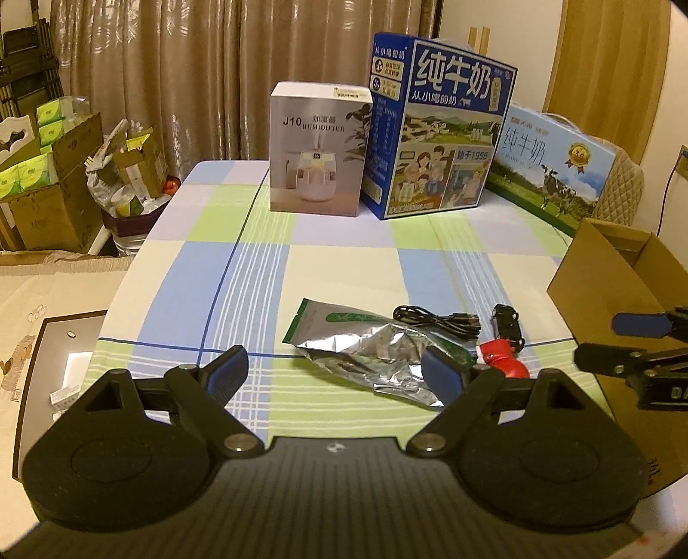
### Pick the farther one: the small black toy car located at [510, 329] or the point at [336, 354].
the small black toy car located at [510, 329]

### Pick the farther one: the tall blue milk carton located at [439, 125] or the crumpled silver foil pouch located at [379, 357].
the tall blue milk carton

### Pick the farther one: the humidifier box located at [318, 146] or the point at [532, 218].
the point at [532, 218]

